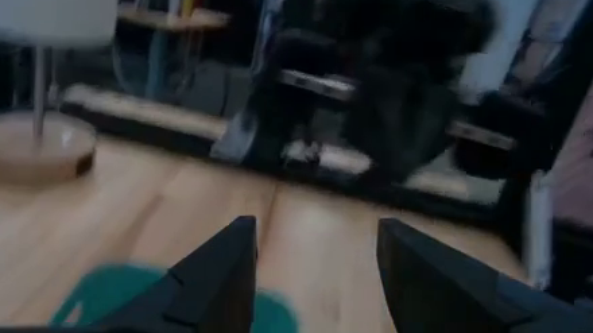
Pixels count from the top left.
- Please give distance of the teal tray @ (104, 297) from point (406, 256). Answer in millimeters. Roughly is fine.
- About 288 mm.
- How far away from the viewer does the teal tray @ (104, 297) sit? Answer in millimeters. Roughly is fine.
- About 313 mm.
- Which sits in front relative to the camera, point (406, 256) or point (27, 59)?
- Point (406, 256).
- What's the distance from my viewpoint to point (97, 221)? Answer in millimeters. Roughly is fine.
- About 460 mm.
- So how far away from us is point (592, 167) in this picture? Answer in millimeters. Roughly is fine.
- About 681 mm.
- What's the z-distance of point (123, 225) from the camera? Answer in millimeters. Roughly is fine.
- About 463 mm.
